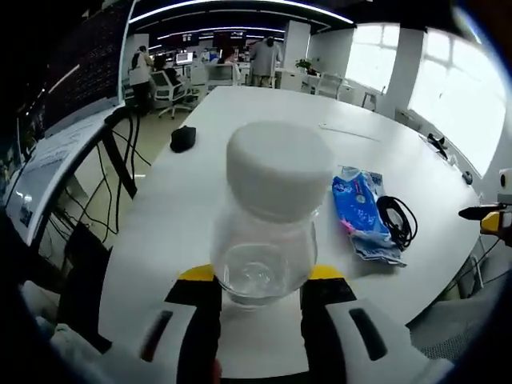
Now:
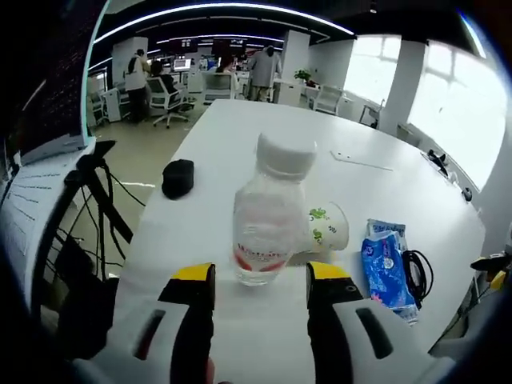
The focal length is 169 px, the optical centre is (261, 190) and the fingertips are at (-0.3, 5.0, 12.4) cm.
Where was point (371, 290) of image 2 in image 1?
[342, 218]
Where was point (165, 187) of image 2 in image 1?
[172, 144]
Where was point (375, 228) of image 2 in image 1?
[349, 174]
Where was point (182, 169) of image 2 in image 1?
[186, 132]
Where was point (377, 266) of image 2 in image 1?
[348, 200]
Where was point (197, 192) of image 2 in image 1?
[198, 147]
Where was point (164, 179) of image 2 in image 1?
[172, 139]
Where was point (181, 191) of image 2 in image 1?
[185, 146]
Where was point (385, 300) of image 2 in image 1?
[356, 226]
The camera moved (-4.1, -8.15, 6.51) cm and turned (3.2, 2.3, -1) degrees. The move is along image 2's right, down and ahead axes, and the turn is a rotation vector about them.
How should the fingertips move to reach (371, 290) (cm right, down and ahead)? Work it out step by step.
Match in image 1: (342, 218)
Lens distortion: too large to triangulate
Depth ≈ 16.1 cm
Right of the camera ≈ 14.9 cm
Down from the camera ≈ 13.5 cm
From the fingertips = (right, down, depth) - fingertips = (14.9, 13.5, 16.1) - (-0.3, 5.0, 12.4) = (15.2, 8.5, 3.7) cm
Is that point where the fingertips would close? no
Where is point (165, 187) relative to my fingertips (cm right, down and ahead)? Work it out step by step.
Match in image 1: (172, 144)
Lens distortion: too large to triangulate
Depth ≈ 26.3 cm
Right of the camera ≈ -16.9 cm
Down from the camera ≈ -0.5 cm
From the fingertips = (right, down, depth) - fingertips = (-16.9, -0.5, 26.3) - (-0.3, 5.0, 12.4) = (-16.6, -5.5, 13.9) cm
Is that point where the fingertips would close? no
